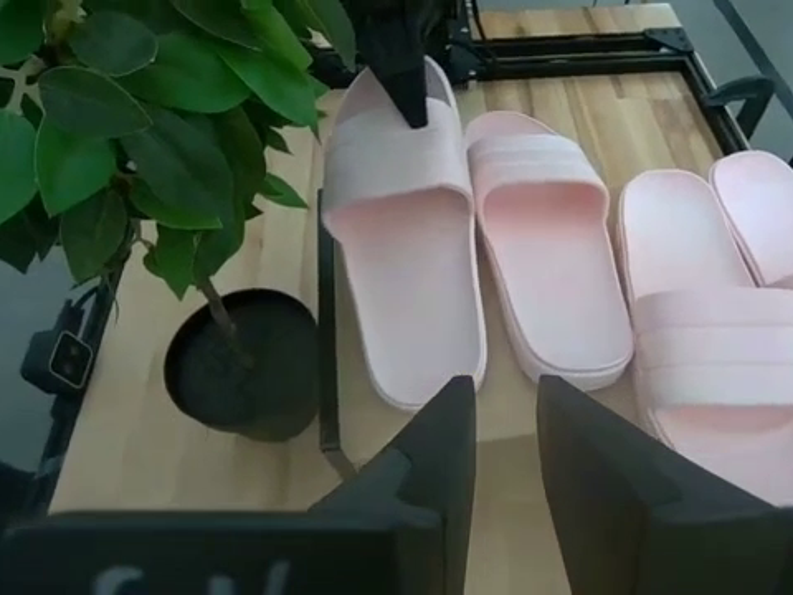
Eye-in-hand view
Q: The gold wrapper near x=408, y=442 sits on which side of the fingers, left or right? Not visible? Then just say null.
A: null
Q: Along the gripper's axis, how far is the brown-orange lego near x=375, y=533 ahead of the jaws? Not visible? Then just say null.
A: null
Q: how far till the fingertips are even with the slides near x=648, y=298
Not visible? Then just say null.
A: 21.7cm
